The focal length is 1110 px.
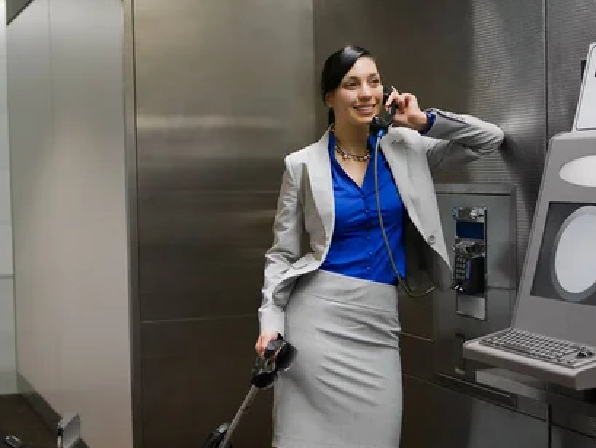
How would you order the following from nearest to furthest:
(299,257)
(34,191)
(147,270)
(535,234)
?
(535,234), (299,257), (147,270), (34,191)

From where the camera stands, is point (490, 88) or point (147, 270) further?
point (147, 270)

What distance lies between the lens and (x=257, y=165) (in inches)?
188

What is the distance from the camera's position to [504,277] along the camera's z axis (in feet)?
11.7

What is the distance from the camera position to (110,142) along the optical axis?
4.85 m

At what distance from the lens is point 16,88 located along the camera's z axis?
6495 millimetres

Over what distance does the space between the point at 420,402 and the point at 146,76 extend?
5.71 feet

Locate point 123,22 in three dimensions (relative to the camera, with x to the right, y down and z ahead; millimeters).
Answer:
(-720, -828, 4564)

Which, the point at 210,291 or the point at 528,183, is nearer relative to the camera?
the point at 528,183

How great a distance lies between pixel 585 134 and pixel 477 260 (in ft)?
2.77

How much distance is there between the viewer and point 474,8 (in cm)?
370

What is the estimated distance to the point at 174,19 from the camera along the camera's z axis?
15.2ft

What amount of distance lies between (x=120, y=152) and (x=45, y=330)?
1945 mm

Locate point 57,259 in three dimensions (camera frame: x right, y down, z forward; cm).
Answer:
(-129, 19, 593)

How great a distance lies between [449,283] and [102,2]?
226 cm

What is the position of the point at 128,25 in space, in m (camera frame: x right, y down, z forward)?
(-0.70, -0.82, 4.57)

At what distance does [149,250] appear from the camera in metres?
4.61

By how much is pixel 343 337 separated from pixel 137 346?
1.54 m

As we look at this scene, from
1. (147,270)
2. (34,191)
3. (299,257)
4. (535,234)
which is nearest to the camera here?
(535,234)

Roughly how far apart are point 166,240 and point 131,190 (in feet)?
0.84

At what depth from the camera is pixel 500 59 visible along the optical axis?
11.7ft

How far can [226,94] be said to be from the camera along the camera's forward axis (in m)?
4.73

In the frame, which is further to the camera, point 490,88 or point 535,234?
point 490,88
